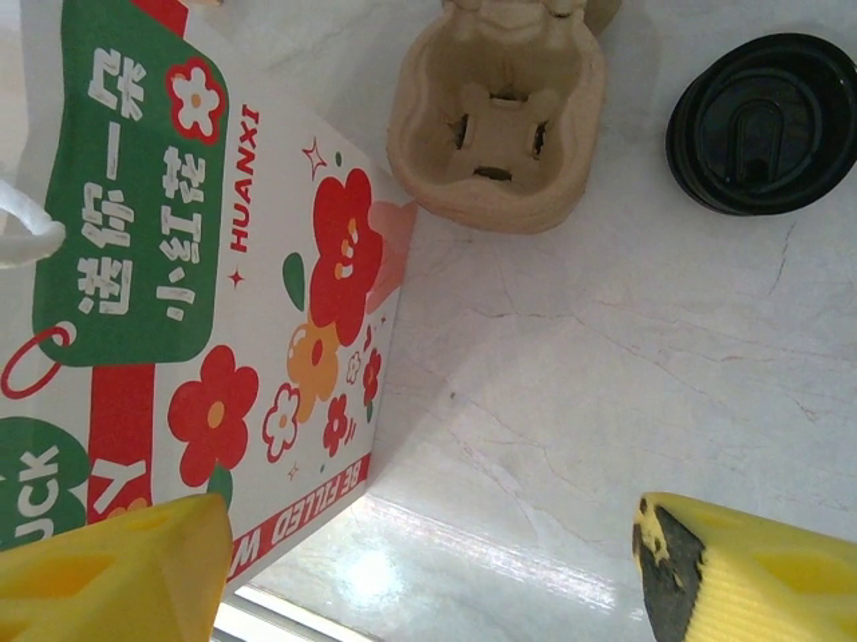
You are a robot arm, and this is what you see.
1. If the robot exchanged the positions of the black lid and the pulp cup carrier, would the black lid appear on the right or left of the pulp cup carrier?
left
2. If the gripper was sweeping rightward in the camera view to line up with the black lid and stopped now, which describes its error, stopped short or overshot?
stopped short
3. Would shifting the gripper to the right, as the camera sees it, shrink its sideways misalignment with the pulp cup carrier?
yes
4. Which way should the wrist camera pan, left or right, to push the white paper bag @ (201, 268) out of the image soonest?
right
